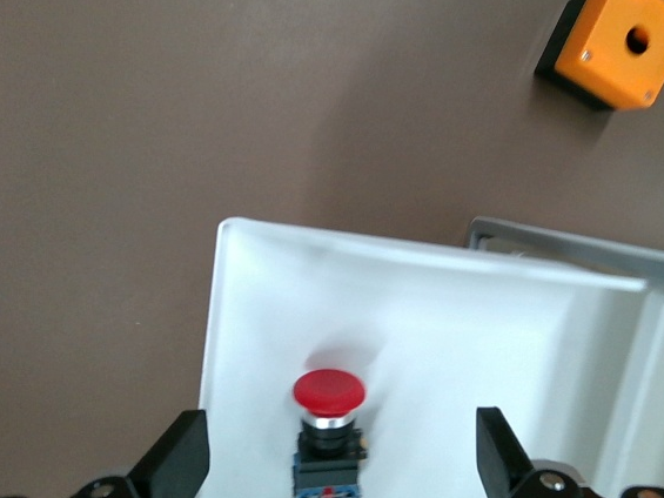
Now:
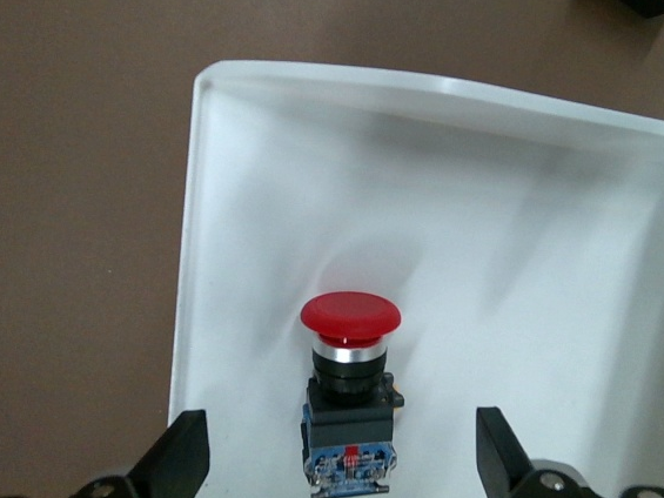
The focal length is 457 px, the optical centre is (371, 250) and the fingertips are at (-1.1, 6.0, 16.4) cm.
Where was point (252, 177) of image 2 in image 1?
[259, 290]
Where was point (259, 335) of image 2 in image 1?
[260, 401]
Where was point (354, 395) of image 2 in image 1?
[330, 450]
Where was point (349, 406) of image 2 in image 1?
[327, 458]
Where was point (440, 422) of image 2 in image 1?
[394, 468]
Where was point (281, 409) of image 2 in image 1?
[276, 457]
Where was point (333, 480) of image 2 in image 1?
out of view
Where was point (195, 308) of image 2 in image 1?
[214, 381]
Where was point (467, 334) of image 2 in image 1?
[418, 401]
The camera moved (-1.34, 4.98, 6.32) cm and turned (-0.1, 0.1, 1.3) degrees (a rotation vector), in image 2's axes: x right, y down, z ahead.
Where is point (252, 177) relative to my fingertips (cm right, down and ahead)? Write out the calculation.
Same point in image 1: (259, 290)
Lens distortion: small
Corrected for the turn = (259, 290) rotated by (0.1, -0.1, -1.3) degrees = (259, 292)
Shift in y = 292 - 177 = 115 px
Pixels from centre = 292 - 250 = 42 px
Depth = (focal length * move down - pixels from centre * move ahead) / shift = (457 * 4.98 - 42 * 6.32) / 115 = (2275.86 - 265.44) / 115 = 2010.42 / 115 = 17.5 cm
Right of the camera = (x - centre x) * depth / focal length = (252 - 371) * 17.5 / 457 = -4.6 cm
Down from the camera = (y - centre y) * depth / focal length = (177 - 250) * 17.5 / 457 = -2.8 cm
Offset = (right, down, depth) - fingertips = (-4.6, -2.8, 17.5) - (-1.1, 6.0, 16.4) = (-3.5, -8.8, 1.1) cm
If I closed now, would that point be between the fingertips? no
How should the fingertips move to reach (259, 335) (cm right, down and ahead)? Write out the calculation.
Same point in image 1: (260, 401)
Lens distortion: small
Corrected for the turn = (260, 401) rotated by (0.1, -0.1, -1.3) degrees = (263, 403)
Shift in y = 403 - 335 = 68 px
Pixels from centre = 403 - 250 = 153 px
Depth = (focal length * move down - pixels from centre * move ahead) / shift = (457 * 4.98 - 153 * 6.32) / 68 = (2275.86 - 966.96) / 68 = 1308.9 / 68 = 19.2 cm
Right of the camera = (x - centre x) * depth / focal length = (259 - 371) * 19.2 / 457 = -4.7 cm
Down from the camera = (y - centre y) * depth / focal length = (335 - 250) * 19.2 / 457 = 3.6 cm
Offset = (right, down, depth) - fingertips = (-4.7, 3.6, 19.2) - (-1.1, 6.0, 16.4) = (-3.6, -2.4, 2.8) cm
If I closed now, would that point be between the fingertips? no
